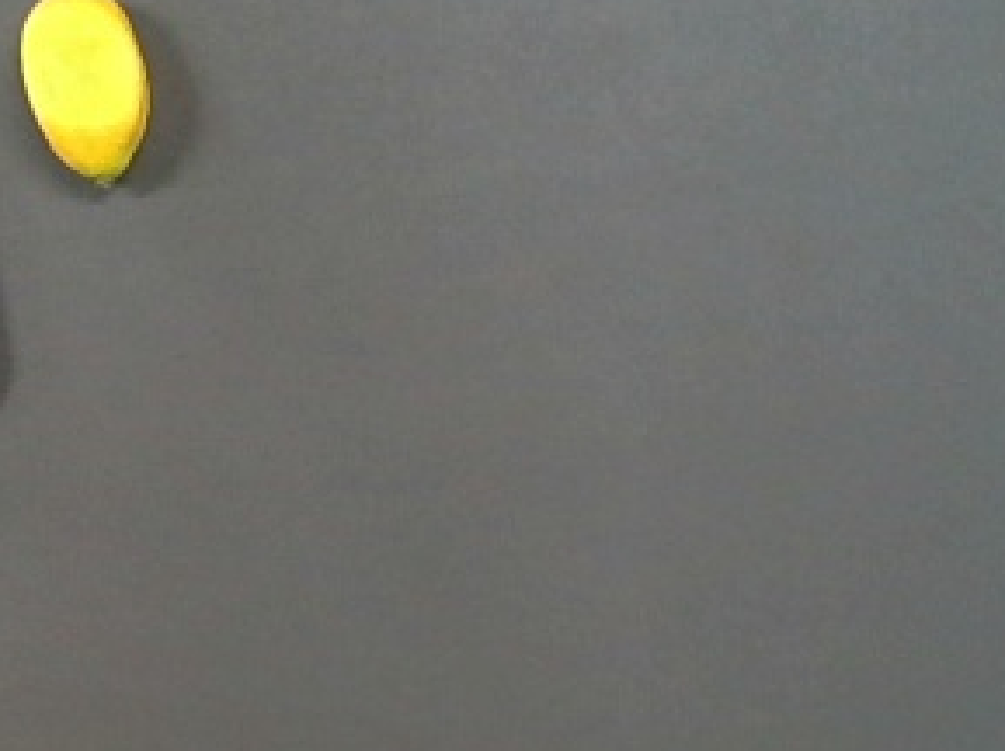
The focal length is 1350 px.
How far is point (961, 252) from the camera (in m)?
0.644
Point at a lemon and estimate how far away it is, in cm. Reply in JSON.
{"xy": [85, 85], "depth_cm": 59.9}
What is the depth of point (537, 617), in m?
0.680
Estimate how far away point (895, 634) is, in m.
0.678
